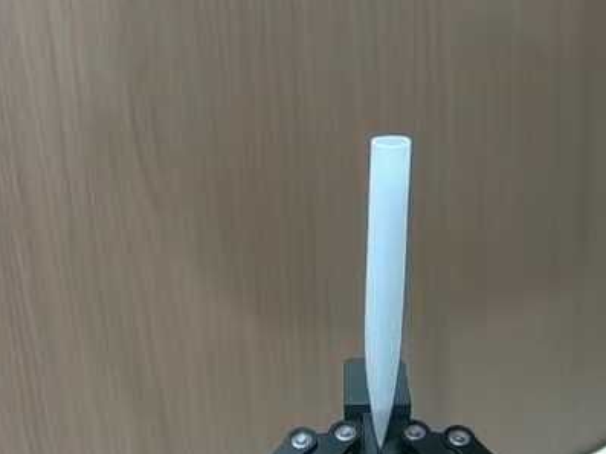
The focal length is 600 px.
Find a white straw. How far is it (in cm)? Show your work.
Location: (388, 150)
Endpoints: (378, 440), (391, 136)
Apparent size = sqrt((391 - 378)**2 + (440 - 136)**2) = 304 px
Actual size ~ 8.0 cm
Depth = focal length * actual size / apparent size = 600 * 8.0 / 304 = 15.8 cm
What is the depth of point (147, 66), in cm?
32.6
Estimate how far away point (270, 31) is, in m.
0.36
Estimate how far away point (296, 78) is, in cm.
37.6
